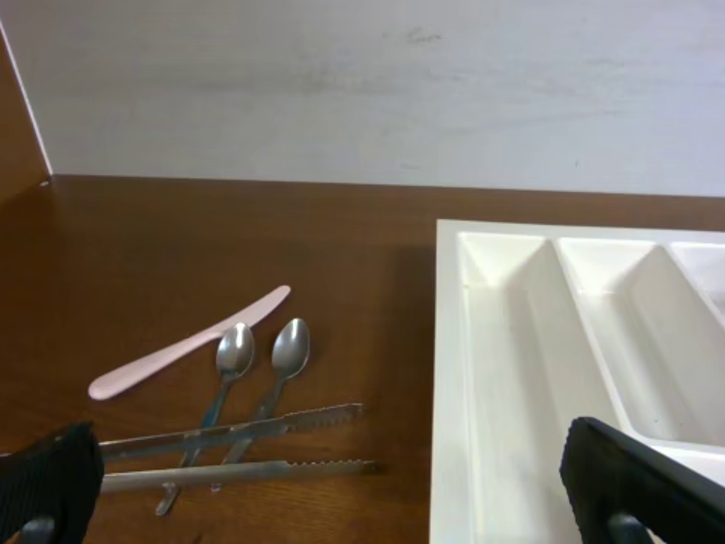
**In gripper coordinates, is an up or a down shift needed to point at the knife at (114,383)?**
down

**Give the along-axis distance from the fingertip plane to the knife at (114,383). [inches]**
8.0 in

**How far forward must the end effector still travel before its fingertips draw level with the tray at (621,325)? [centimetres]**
25.4 cm

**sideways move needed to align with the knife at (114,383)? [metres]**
0.156 m to the left

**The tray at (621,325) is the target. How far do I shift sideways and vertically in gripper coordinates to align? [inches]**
8.8 in to the right; 5.2 in down

